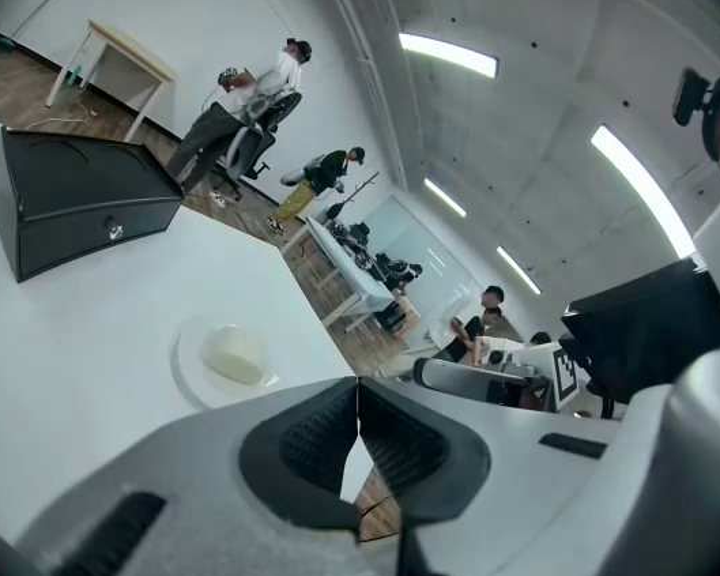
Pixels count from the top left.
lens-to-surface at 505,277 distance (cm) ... 422
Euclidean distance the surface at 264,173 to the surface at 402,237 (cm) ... 343
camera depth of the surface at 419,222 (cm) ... 494
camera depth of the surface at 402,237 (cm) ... 505
